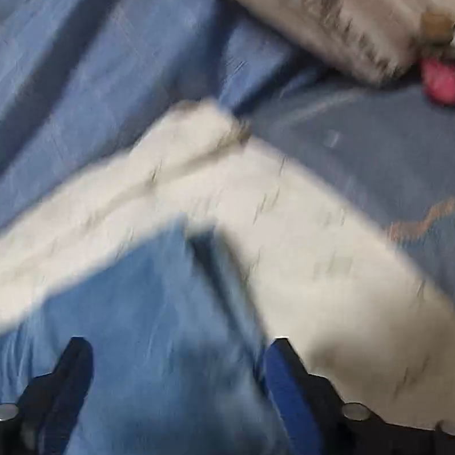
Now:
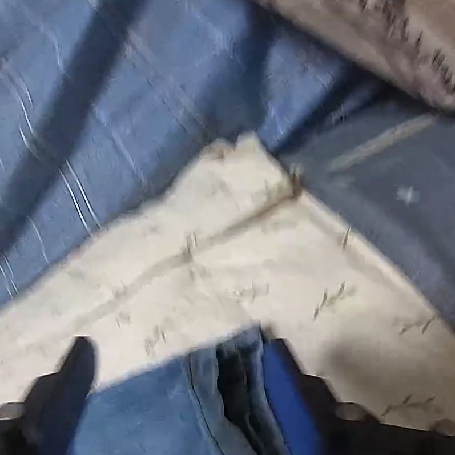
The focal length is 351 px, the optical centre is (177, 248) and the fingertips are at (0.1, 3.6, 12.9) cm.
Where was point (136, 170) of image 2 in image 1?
[110, 124]
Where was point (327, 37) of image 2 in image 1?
[276, 23]
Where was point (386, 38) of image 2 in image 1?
[322, 24]
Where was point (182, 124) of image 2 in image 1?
[152, 86]
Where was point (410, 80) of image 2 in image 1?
[341, 59]
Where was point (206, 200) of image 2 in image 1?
[170, 144]
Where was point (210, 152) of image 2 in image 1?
[175, 110]
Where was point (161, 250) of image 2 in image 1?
[129, 182]
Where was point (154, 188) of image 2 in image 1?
[124, 141]
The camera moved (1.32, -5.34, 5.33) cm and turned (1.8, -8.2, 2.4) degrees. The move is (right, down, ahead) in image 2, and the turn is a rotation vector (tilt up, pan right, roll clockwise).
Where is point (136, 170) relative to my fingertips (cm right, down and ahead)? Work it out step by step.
Same point in image 1: (110, 124)
Lens distortion: too large to triangulate
Estimated depth ≈ 36.1 cm
Right of the camera = (x - centre x) · depth / focal length = (136 - 177) · 36.1 / 351 = -4.2 cm
Down from the camera = (y - centre y) · depth / focal length = (170 - 248) · 36.1 / 351 = -8.0 cm
Offset = (right, down, depth) - fingertips = (-4.2, -8.0, 36.1) - (0.1, 3.6, 12.9) = (-4.3, -11.6, 23.2) cm
Between the fingers? no
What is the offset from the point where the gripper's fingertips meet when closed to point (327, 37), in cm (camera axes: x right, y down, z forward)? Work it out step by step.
Same point in image 1: (276, 23)
Lens distortion: too large to triangulate
Estimated depth ≈ 21.1 cm
Right of the camera ≈ 11.3 cm
Down from the camera ≈ -15.8 cm
Offset = (right, down, depth) - fingertips = (11.3, -15.8, 21.1) - (0.1, 3.6, 12.9) = (11.2, -19.4, 8.2) cm
Between the fingers? no
